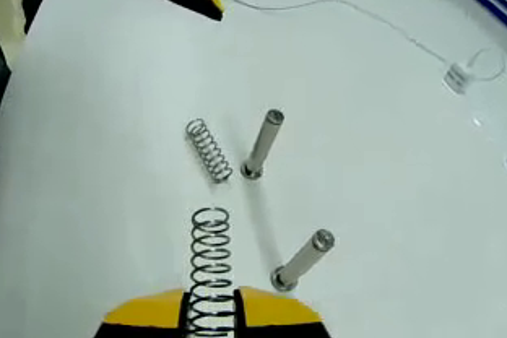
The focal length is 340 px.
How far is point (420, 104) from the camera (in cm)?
38.1
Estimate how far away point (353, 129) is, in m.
0.316
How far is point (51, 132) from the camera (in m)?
0.241
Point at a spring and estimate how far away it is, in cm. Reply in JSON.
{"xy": [210, 153], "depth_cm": 24.8}
